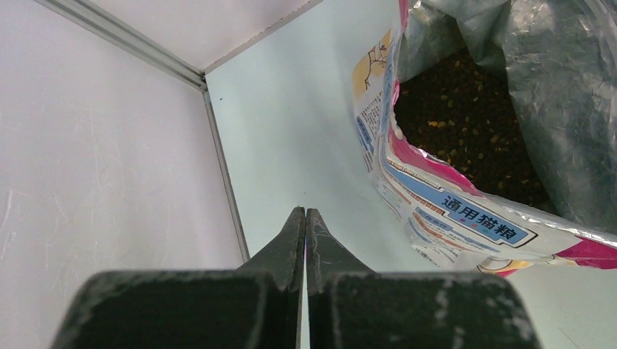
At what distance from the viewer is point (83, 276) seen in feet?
1.19

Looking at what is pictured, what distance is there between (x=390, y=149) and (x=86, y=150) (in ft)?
1.38

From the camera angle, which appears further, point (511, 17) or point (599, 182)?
point (511, 17)

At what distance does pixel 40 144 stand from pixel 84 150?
0.169 feet

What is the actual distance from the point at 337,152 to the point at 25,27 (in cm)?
47.2

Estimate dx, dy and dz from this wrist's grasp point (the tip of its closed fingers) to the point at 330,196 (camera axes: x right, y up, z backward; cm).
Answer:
(3.7, -1.9, -38.7)

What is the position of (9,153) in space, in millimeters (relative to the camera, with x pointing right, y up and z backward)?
(-333, 24, -343)

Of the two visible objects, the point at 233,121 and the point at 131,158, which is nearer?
the point at 131,158

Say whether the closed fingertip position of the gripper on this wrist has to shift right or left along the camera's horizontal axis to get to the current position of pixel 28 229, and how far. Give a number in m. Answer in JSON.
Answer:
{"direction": "left", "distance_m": 0.300}

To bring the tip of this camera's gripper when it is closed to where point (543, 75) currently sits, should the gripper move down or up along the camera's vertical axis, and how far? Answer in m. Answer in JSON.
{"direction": "up", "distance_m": 0.094}

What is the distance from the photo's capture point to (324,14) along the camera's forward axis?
1.961 ft

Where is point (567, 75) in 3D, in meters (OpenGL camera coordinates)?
(0.181, 0.070, -0.218)

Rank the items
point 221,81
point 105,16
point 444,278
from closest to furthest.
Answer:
point 444,278 < point 105,16 < point 221,81

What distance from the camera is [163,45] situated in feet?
2.03

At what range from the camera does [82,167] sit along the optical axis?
16.14 inches

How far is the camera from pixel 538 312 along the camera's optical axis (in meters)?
0.40

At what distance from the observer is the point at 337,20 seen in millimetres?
585

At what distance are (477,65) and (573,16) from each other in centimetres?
16.3

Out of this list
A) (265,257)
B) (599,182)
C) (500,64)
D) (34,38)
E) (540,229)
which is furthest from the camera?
(34,38)

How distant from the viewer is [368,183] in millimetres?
513

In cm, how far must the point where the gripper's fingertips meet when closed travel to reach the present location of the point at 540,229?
13.7

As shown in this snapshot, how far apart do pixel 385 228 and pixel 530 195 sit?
20.6 centimetres

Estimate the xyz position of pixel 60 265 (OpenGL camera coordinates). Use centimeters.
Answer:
(-28.0, -10.1, -34.6)

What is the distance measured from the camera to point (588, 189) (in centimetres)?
21.1

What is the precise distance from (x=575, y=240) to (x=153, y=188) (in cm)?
52.1

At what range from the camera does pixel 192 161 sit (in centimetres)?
61.2

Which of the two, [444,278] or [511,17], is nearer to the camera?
[444,278]
